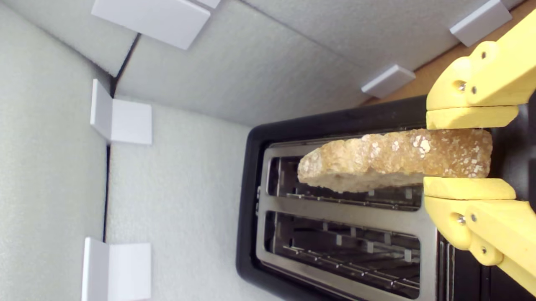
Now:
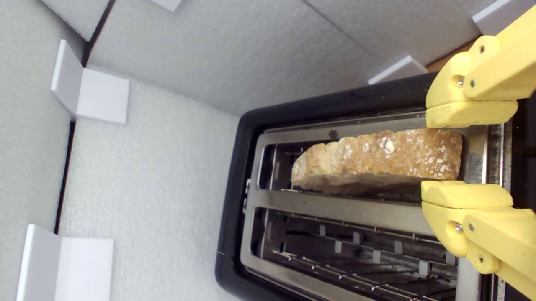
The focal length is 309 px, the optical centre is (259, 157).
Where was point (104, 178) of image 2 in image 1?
[139, 192]
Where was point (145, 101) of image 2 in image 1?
[166, 122]
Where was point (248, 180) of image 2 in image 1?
[258, 187]
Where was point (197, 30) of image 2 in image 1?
[207, 61]
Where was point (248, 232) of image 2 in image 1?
[260, 232]
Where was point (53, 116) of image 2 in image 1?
[94, 145]
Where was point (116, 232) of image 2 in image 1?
[152, 237]
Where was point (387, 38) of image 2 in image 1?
[374, 53]
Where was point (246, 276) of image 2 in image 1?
[262, 268]
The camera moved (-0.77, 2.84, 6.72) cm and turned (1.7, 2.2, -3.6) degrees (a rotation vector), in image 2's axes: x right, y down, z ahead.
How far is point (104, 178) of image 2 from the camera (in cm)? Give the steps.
Match in image 1: (139, 192)
Lens distortion: small
With the camera's turn undone = (139, 192) rotated by (-1.7, -2.2, 3.6) degrees = (122, 194)
Shift in x = 122 - 104 = 18 px
Pixels from centre = 122 - 259 = -137 px
Depth = (focal length * move right - pixels from centre * move ahead) / shift = (309 * (-0.77) - (-137) * 6.72) / 18 = (-237.93 - (-920.64)) / 18 = 682.71 / 18 = 37.9 cm
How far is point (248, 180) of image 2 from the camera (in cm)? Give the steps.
Match in image 1: (258, 187)
Lens distortion: small
With the camera's turn undone = (258, 187) rotated by (-1.7, -2.2, 3.6) degrees = (244, 196)
Shift in y = 196 - 180 = 16 px
Pixels from centre = 196 - 157 = 39 px
Depth = (focal length * move down - pixels from centre * move ahead) / shift = (309 * 2.84 - 39 * 6.72) / 16 = (877.56 - 262.08) / 16 = 615.48 / 16 = 38.5 cm
